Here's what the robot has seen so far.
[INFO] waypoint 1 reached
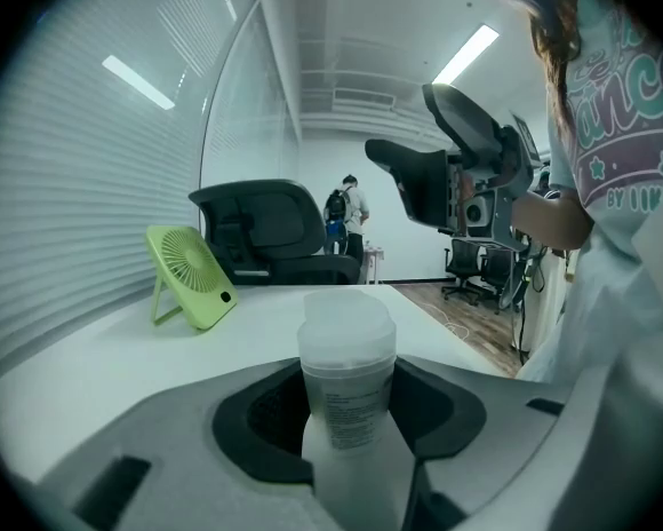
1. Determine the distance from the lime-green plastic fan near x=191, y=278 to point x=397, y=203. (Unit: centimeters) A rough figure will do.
299 cm
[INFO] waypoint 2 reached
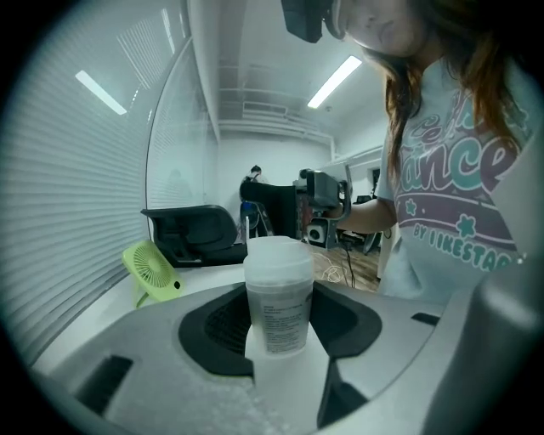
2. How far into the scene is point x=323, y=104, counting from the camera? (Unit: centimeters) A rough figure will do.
205 cm
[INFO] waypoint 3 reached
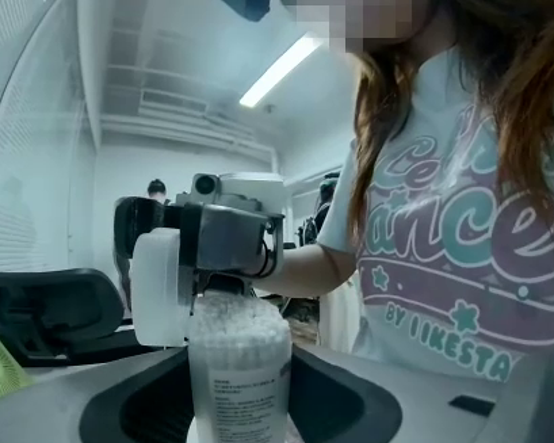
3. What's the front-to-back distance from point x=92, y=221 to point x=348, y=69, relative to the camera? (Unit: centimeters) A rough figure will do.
50 cm
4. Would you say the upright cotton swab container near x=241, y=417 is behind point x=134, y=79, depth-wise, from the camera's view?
no
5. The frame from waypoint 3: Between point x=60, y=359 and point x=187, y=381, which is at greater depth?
point x=60, y=359
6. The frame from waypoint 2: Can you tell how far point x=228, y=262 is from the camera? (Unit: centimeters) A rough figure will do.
45 cm
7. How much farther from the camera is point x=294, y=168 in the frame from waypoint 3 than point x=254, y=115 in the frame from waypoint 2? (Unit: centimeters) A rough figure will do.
129 cm
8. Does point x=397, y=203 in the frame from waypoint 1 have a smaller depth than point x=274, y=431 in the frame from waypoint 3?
no
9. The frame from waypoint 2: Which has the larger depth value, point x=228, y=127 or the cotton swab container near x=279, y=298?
point x=228, y=127
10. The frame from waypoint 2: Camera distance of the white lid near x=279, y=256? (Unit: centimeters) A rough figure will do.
9 cm
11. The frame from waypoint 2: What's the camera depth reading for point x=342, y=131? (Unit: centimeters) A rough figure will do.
267 cm
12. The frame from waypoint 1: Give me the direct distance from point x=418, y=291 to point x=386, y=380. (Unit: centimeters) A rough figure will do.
275 cm
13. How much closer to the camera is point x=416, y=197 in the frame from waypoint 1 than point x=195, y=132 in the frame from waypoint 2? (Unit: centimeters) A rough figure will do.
90 cm
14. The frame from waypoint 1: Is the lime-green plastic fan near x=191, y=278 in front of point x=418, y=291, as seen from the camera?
yes
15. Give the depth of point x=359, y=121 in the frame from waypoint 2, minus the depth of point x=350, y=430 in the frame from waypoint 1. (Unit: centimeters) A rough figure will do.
207 cm
